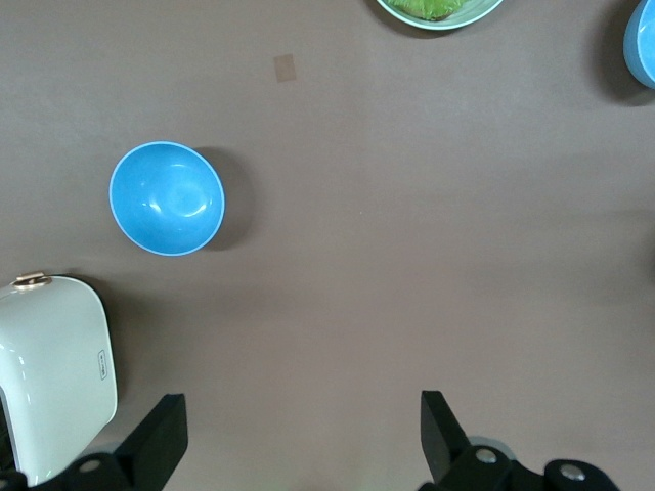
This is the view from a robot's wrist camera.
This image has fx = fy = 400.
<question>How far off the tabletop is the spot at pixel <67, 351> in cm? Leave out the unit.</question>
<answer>9.6</answer>
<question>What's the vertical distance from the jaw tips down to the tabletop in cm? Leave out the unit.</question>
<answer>37.6</answer>
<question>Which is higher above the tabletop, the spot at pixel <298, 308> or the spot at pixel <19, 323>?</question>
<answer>spot at pixel <19, 323></answer>
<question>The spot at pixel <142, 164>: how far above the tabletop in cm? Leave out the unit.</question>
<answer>3.1</answer>
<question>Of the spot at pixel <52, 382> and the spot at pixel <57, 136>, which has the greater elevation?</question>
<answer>spot at pixel <52, 382></answer>
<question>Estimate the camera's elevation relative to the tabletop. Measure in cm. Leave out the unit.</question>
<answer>52.1</answer>
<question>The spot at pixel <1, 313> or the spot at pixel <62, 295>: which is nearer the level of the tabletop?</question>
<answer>spot at pixel <62, 295></answer>
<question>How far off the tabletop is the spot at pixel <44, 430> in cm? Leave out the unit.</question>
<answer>14.6</answer>
